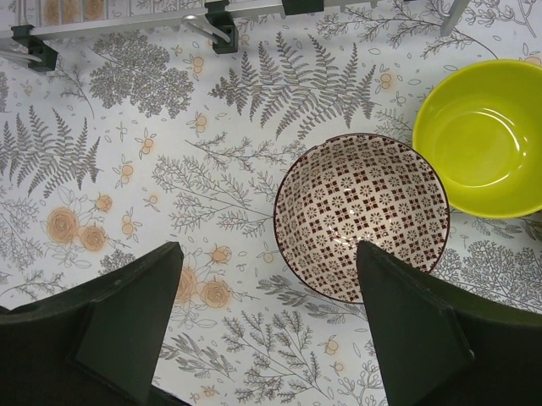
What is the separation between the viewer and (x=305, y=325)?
12.13 inches

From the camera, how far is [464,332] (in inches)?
2.58

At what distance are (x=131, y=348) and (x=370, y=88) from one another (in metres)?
0.28

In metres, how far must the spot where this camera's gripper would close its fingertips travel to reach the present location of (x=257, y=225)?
0.17

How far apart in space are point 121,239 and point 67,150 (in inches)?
4.60

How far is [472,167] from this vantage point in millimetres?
273

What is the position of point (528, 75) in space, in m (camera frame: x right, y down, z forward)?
(0.182, -0.093, 0.232)

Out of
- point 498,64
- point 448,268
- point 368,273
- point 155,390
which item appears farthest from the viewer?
point 155,390

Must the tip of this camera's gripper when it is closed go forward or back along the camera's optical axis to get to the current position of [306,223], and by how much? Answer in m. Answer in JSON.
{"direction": "forward", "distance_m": 0.121}

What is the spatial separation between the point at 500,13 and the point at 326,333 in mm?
317

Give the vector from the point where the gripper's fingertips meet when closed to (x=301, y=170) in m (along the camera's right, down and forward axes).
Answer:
(0.022, -0.045, 0.086)

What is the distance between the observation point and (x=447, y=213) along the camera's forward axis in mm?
216

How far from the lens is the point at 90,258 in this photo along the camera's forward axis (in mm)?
352

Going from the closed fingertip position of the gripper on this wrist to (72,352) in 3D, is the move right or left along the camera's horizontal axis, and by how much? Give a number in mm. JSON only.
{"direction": "left", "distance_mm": 40}

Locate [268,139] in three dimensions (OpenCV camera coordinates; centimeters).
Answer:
(-0.3, -6.3, 31.6)

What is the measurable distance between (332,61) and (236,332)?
0.27 m

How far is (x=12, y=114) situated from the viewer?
373mm

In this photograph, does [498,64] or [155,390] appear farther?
[155,390]

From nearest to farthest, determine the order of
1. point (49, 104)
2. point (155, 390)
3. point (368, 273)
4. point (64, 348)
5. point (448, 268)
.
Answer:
1. point (64, 348)
2. point (368, 273)
3. point (448, 268)
4. point (155, 390)
5. point (49, 104)

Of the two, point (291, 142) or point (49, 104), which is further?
point (49, 104)

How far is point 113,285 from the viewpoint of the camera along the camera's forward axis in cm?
9.2

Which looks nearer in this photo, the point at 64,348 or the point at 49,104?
the point at 64,348

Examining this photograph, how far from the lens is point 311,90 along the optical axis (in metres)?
0.31

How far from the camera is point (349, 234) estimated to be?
0.901 feet

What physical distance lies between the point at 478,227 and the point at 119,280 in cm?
28.7

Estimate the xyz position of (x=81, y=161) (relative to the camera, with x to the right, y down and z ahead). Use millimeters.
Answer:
(-204, -49, 355)

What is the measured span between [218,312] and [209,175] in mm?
134
